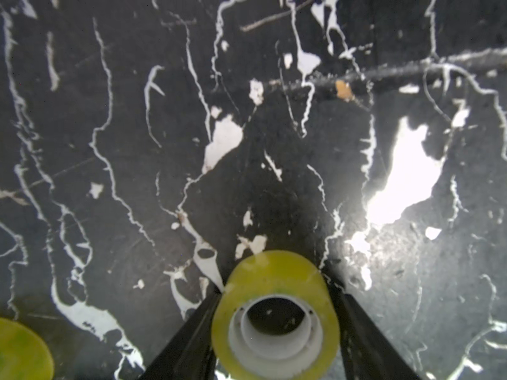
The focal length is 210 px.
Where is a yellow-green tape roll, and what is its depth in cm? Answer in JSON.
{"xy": [294, 273], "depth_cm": 7.9}
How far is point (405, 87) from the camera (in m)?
0.078
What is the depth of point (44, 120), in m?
0.082
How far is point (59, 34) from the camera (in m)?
0.076
